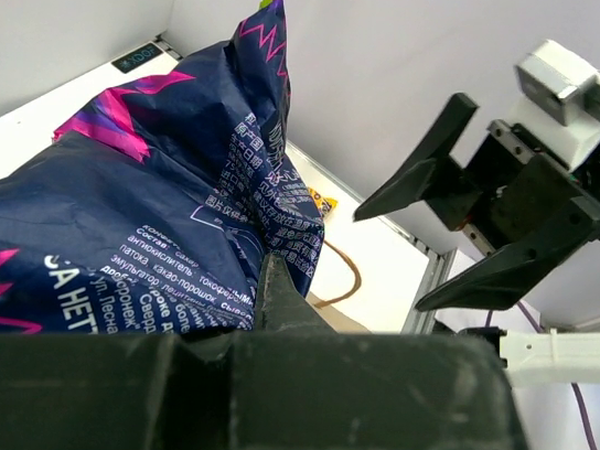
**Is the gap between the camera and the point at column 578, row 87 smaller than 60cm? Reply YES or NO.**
YES

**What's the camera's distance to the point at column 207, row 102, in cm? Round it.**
Around 15cm.

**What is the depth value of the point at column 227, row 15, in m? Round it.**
I'd estimate 0.79m.

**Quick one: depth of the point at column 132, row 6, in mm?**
Around 719mm.

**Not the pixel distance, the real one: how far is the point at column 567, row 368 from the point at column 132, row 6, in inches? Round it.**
~33in

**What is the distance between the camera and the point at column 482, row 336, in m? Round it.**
Roughly 0.63m from the viewpoint.

